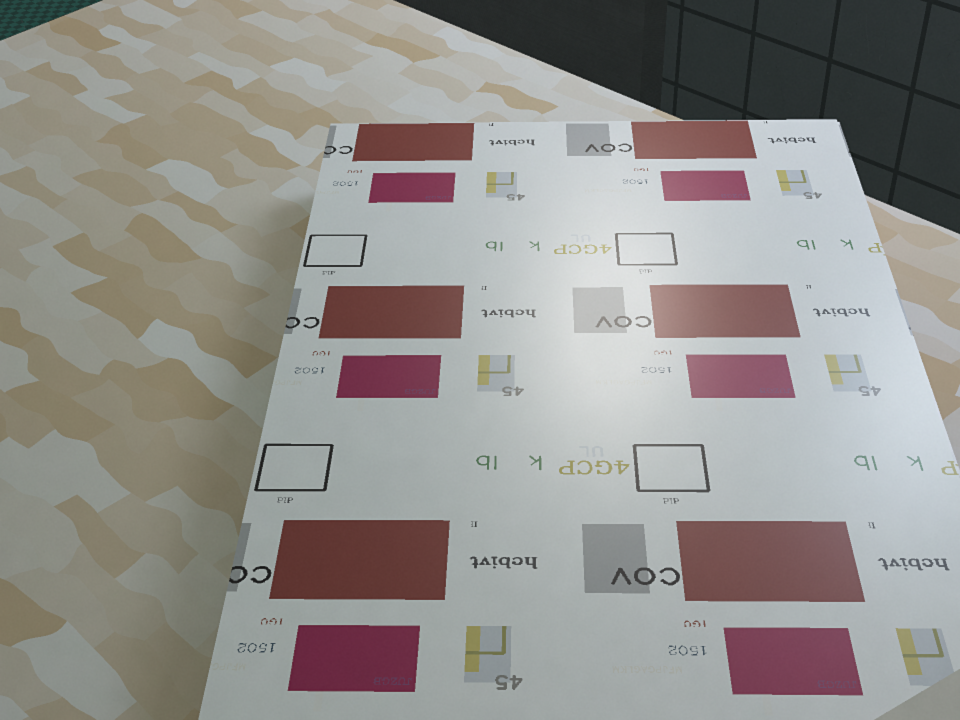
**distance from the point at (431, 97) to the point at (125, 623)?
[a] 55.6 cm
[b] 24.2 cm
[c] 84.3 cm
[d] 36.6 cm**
b

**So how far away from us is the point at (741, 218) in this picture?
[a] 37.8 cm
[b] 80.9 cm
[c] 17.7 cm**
a

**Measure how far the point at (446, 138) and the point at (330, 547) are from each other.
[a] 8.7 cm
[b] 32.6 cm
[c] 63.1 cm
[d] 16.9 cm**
d

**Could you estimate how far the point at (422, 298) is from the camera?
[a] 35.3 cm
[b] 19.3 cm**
a

